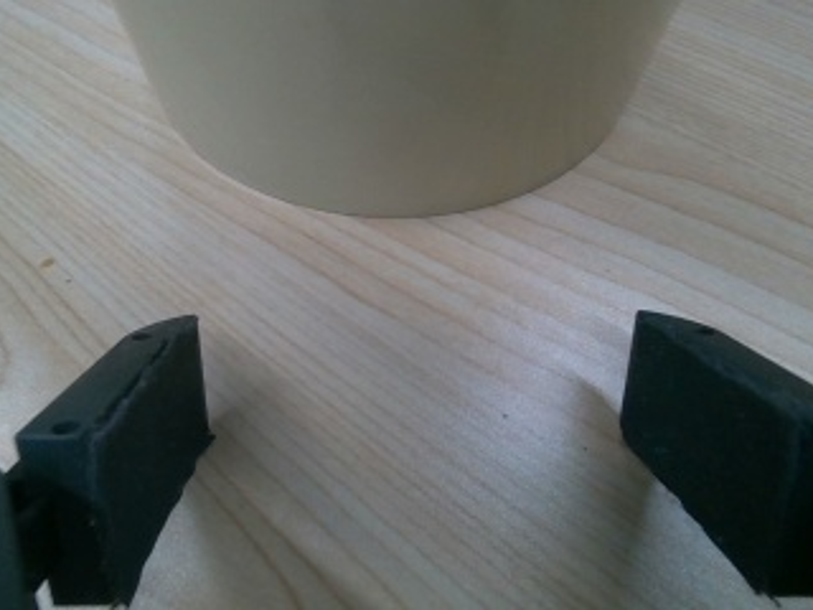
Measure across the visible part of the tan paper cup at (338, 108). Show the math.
True size ≈ 10.5 cm
Endpoints: (166, 108), (621, 108)
Apparent size = 621 - 166 = 455 px
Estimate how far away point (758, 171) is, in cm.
13.3
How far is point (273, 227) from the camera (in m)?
0.125
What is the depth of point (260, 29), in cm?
9.1
